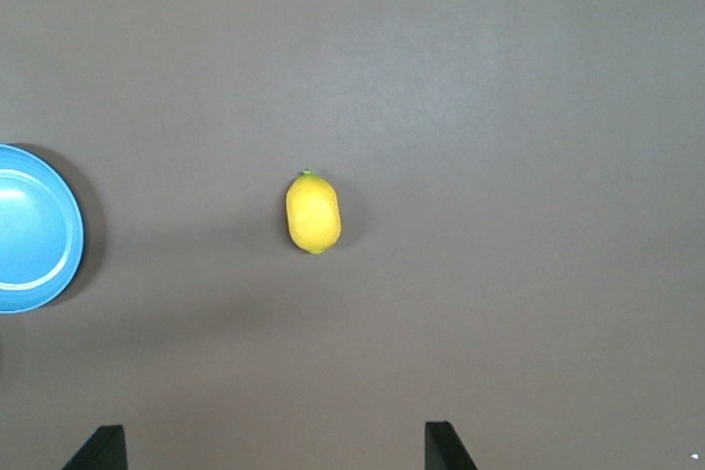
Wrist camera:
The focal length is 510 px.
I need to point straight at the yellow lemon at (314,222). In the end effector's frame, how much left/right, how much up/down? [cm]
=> Shift 1.9 cm to the right and 3.9 cm up.
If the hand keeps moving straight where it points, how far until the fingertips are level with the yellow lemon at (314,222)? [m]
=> Around 0.389 m forward.
